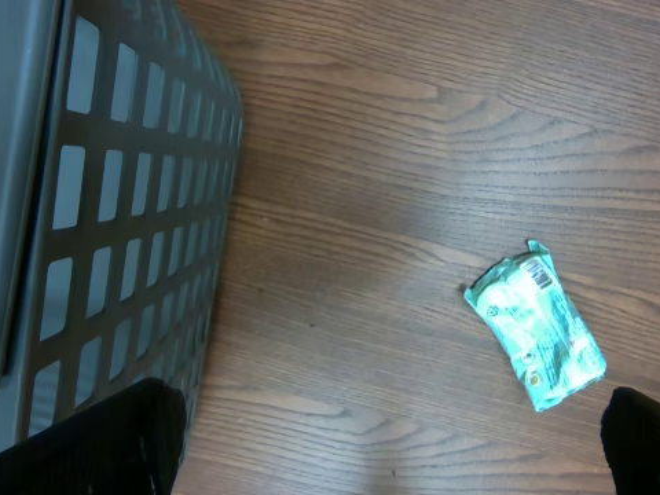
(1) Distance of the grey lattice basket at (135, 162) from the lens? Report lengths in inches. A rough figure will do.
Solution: 7 inches from the camera.
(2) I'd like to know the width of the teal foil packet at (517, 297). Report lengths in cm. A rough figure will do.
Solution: Just about 6 centimetres.
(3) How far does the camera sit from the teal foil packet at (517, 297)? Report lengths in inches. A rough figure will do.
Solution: It's about 14 inches away.
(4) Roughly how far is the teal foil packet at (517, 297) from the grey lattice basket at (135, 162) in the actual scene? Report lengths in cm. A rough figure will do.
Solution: Approximately 28 centimetres.
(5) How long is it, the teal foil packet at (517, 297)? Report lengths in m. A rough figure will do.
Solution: It's 0.12 metres long.
